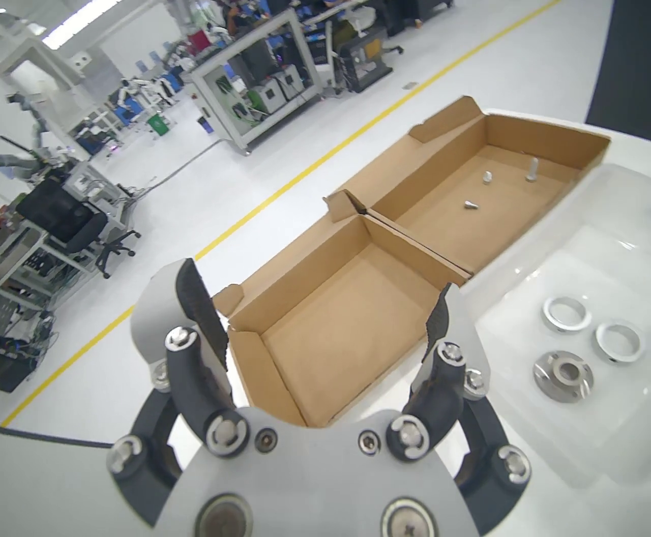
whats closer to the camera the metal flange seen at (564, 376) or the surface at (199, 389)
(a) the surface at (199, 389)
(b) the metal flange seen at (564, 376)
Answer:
a
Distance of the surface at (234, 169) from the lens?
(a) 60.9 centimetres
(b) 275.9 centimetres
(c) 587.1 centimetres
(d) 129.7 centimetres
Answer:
b
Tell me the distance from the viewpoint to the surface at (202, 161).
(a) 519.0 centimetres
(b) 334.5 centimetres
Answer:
b
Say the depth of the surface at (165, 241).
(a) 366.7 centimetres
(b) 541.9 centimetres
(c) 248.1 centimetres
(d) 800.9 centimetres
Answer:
c
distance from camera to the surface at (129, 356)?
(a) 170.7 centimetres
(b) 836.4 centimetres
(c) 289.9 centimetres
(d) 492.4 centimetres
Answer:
a
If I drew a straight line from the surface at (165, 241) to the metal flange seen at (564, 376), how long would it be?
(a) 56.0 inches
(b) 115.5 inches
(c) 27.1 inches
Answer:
b
